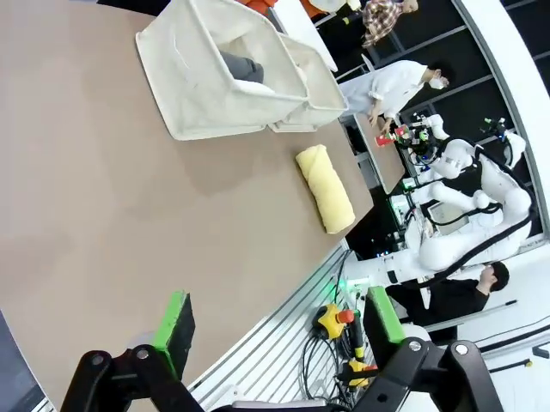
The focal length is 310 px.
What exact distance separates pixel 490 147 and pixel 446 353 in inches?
177.21

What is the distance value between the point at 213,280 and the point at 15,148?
30.9 centimetres

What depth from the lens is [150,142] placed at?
411 millimetres

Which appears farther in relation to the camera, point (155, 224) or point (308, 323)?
point (308, 323)

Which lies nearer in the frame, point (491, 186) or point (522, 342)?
point (491, 186)

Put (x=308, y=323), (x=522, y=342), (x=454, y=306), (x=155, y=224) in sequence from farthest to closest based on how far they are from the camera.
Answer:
(x=522, y=342) > (x=454, y=306) > (x=308, y=323) > (x=155, y=224)

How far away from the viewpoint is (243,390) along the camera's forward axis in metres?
0.56

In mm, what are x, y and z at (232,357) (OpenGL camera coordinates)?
(-82, -293, -573)

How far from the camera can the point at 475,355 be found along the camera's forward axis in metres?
0.08

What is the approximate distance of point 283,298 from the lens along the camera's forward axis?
53.8cm

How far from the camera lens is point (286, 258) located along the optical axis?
0.58 meters

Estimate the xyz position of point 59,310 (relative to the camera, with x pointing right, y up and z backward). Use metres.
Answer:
(-0.209, -0.097, -0.243)

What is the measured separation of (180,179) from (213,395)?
0.39 meters

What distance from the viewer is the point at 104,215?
1.052ft

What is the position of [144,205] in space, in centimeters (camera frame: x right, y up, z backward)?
(-16.3, 0.7, -37.3)

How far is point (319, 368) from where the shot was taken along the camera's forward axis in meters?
0.80

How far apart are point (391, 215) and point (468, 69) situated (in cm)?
289.2

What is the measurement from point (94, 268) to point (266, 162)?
0.42m

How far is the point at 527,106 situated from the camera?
9.281 ft

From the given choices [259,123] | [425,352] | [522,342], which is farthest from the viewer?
[522,342]

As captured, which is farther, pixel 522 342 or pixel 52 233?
pixel 522 342

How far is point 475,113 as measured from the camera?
341.7 cm

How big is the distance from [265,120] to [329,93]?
385mm
